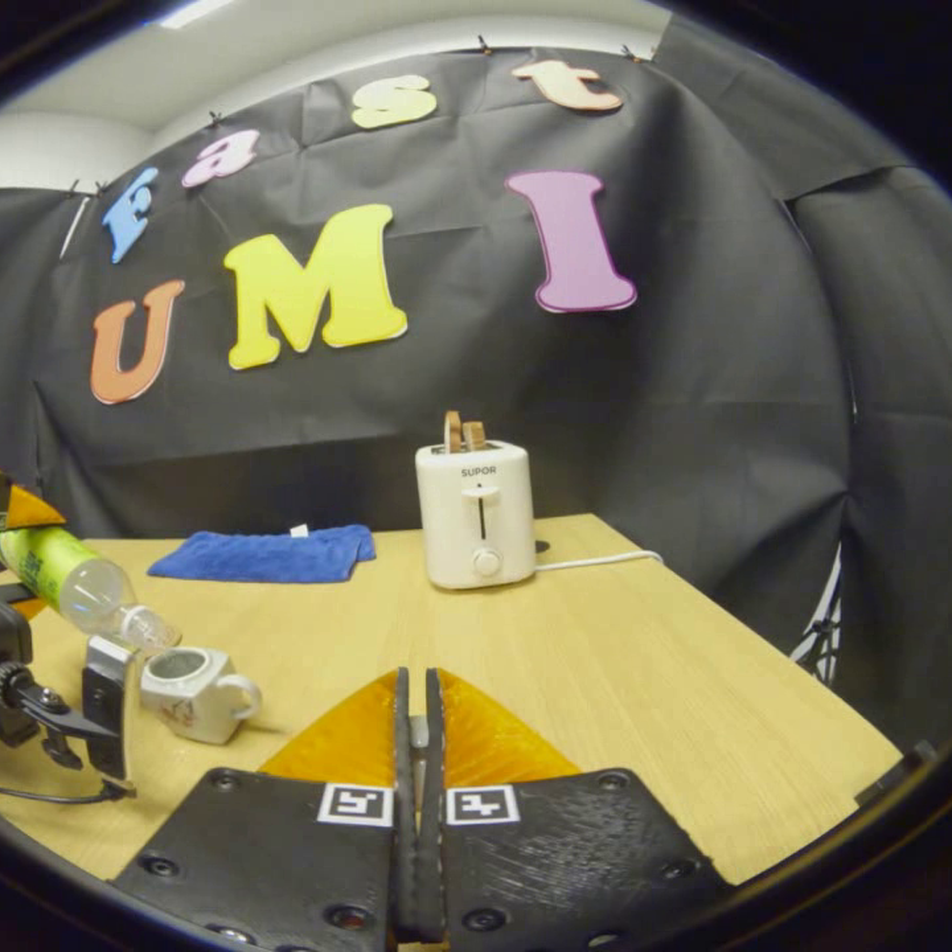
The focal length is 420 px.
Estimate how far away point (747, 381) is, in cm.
48.4
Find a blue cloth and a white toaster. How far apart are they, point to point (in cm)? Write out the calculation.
Blue cloth: at (216, 557), depth ≈ 59.2 cm
White toaster: at (475, 484), depth ≈ 42.7 cm
Offset across the image ≈ 39.5 cm
Depth offset = 59.2 − 42.7 = 16.5 cm
Straight-line distance = √(offset across the image² + depth offset²) = √(39.5² + 16.5²) = 42.8 cm
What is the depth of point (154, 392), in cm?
74.8
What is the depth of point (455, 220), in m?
0.579
